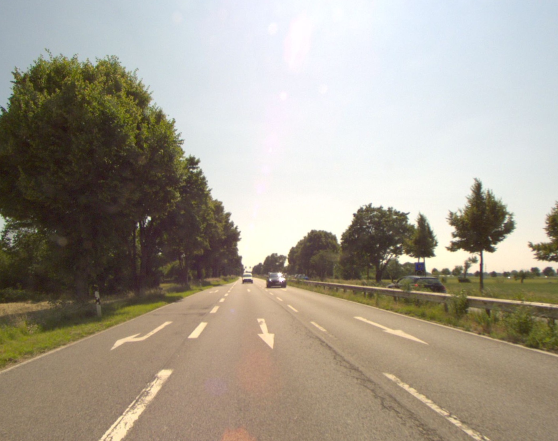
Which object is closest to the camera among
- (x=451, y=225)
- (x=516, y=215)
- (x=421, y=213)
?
(x=516, y=215)

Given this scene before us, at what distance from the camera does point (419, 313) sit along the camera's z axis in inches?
496

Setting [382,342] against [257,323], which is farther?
[257,323]

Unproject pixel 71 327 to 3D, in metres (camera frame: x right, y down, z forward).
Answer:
(-7.19, 3.65, 11.51)

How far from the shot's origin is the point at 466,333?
9240 millimetres

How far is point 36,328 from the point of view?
10.1 m

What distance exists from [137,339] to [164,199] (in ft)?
34.5

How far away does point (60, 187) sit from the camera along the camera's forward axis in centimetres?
1531

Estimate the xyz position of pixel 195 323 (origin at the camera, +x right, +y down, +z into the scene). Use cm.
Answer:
(-293, 357, 1208)

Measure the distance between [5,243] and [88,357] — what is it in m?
48.1

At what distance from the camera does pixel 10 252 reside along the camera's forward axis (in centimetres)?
3707

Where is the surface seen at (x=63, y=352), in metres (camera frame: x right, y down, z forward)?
(-4.94, 2.98, 7.50)

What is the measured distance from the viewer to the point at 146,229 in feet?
85.5

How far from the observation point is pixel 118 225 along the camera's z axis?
756 inches

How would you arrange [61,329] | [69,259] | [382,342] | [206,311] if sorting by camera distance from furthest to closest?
1. [69,259]
2. [206,311]
3. [61,329]
4. [382,342]

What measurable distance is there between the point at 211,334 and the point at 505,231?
3308 centimetres

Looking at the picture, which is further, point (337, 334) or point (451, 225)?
point (451, 225)

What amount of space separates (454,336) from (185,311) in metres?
11.1

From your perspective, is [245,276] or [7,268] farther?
[245,276]

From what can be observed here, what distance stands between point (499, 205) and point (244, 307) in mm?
27259

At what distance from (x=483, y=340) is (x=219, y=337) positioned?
6.34m

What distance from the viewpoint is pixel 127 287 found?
38.6 meters

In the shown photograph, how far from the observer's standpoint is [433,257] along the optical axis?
1784 inches
